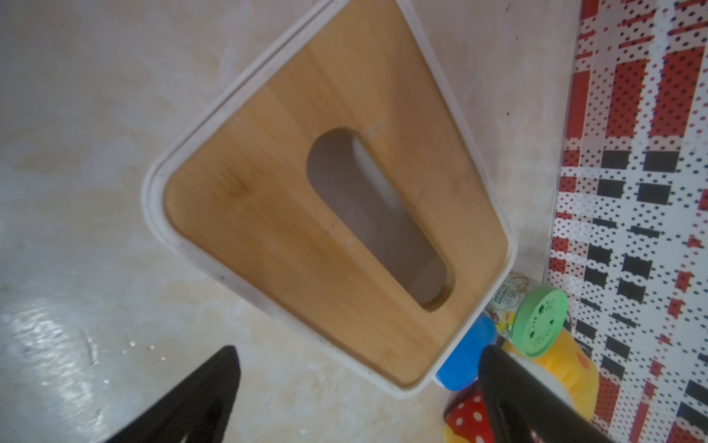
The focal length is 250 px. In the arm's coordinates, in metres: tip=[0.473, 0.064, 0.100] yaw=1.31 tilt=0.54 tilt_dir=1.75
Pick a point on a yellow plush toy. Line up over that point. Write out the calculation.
Yellow plush toy: pixel (564, 360)
Where the gripper would land: (329, 317)
Error right in the image ≈ 0.245 m
Error up in the image ≈ -0.122 m
Image right, in the arm's axes = (cos(yaw), sin(yaw)) = (cos(1.31), sin(1.31)) = (0.258, 0.966)
Image up, in the arm's axes = (-sin(yaw), cos(yaw)) = (-0.966, 0.258)
Move = error right · image right + error up · image up = 0.245 · (0.258, 0.966) + (-0.122) · (-0.966, 0.258) = (0.181, 0.205) m
New position = tip + move = (0.473, 0.064) + (0.181, 0.205) = (0.654, 0.269) m
Length of the move = √(0.181² + 0.205²) = 0.273 m
Lined up before the move (within 0.02 m)? 0.273 ≥ 0.02, so no
